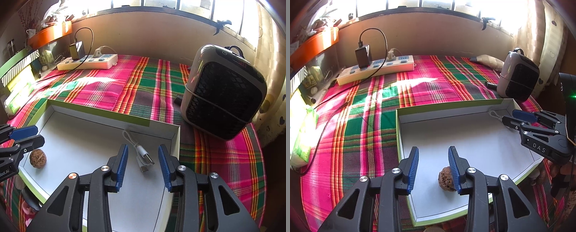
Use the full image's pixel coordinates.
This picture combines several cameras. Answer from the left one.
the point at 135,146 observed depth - 0.140m
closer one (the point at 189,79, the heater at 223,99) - The heater at 223,99
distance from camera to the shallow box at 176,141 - 0.125m
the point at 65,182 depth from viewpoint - 0.055m
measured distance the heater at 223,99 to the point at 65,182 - 0.179m
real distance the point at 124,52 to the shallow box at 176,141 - 0.462m
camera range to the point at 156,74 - 0.282m
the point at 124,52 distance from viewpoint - 0.426m
